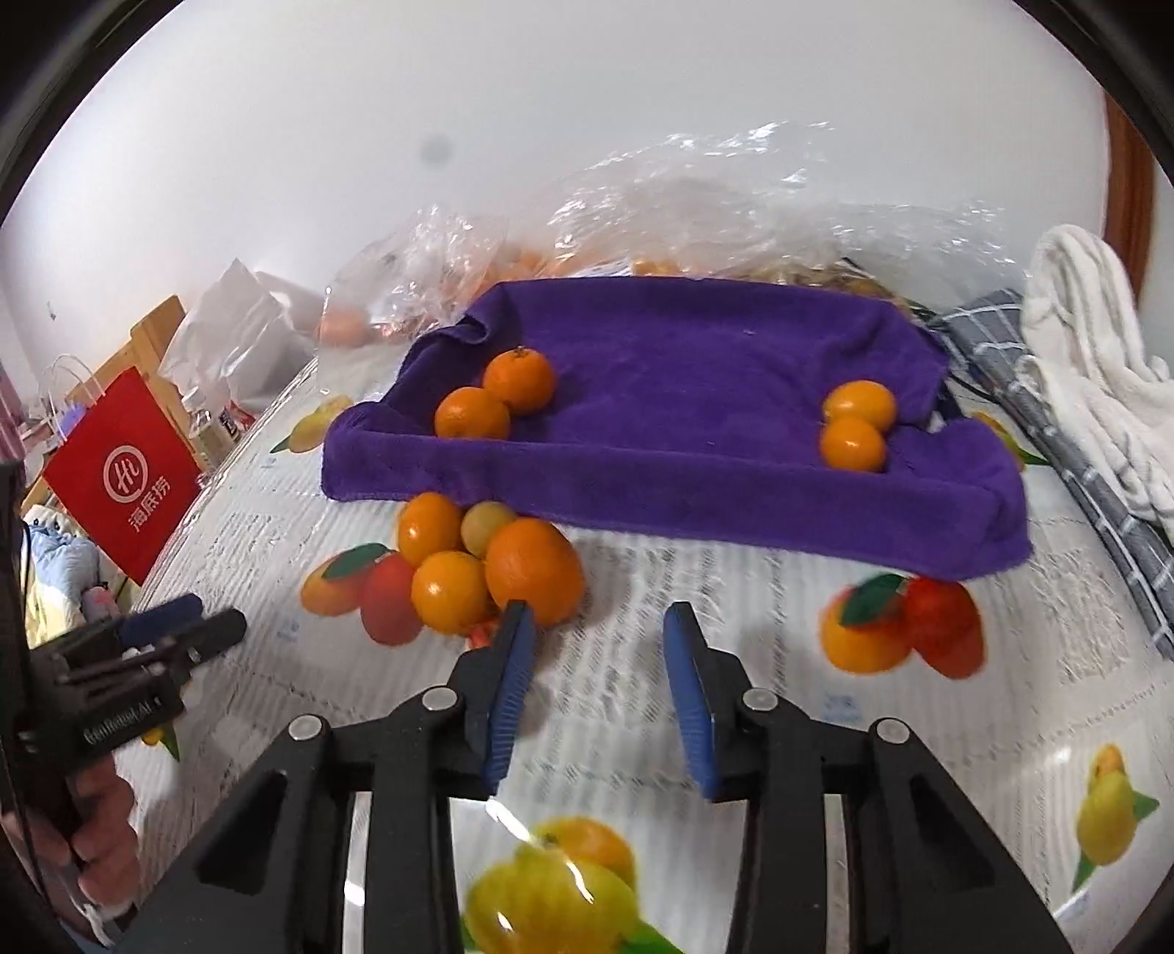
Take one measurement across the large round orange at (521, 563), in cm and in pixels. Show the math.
Physical size: about 3.9 cm
Edges: (488, 548), (583, 592)
Size in pixels = sqrt((583 - 488)^2 + (592 - 548)^2) = 105 px
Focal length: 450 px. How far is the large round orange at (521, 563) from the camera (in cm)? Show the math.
Distance = focal length * physical size / size in pixels = 450 * 3.9 / 105 = 16.7 cm
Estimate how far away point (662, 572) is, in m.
0.186
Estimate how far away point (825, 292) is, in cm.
28.1
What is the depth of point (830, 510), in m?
0.168
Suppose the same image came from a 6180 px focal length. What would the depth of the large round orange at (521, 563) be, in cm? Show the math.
Distance = focal length * physical size / size in pixels = 6180 * 3.9 / 105 = 229.5 cm
